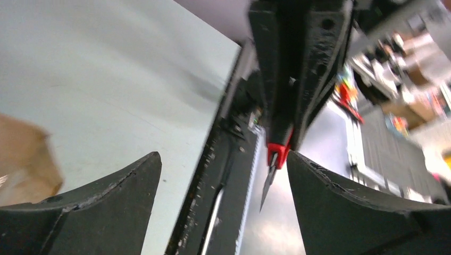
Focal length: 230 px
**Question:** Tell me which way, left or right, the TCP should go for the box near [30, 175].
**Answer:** left

